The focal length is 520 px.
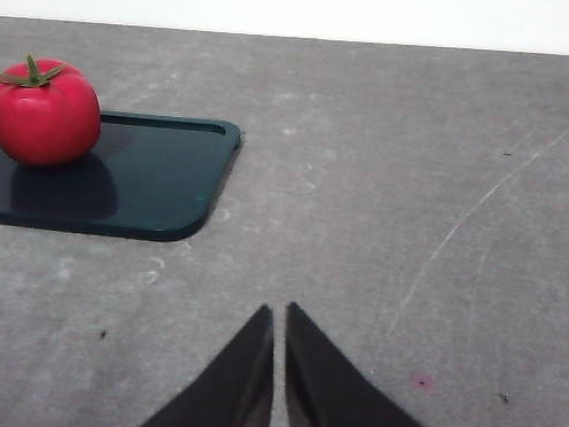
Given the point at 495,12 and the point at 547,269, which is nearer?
the point at 547,269

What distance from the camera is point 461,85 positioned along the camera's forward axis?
56.5 centimetres

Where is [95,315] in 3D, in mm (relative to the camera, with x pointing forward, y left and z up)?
(276, 100, -54)

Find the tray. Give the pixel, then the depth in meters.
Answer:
(153, 181), 0.375 meters

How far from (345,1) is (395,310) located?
1.610 ft

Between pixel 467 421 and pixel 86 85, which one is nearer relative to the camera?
pixel 467 421

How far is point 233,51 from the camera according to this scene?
0.632 m

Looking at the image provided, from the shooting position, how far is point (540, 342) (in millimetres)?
273

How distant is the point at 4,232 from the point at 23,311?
7.8cm

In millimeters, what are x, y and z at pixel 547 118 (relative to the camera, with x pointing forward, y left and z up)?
(501, -253, 91)

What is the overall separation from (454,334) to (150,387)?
0.155 m

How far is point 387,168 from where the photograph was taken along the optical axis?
41.3 centimetres

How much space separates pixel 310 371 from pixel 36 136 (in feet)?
1.056

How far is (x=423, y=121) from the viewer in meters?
0.486

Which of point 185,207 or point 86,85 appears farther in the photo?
point 86,85

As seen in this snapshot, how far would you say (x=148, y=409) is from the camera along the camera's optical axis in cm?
23.3

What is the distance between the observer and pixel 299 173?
0.401m

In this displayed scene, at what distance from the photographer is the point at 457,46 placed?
0.671m
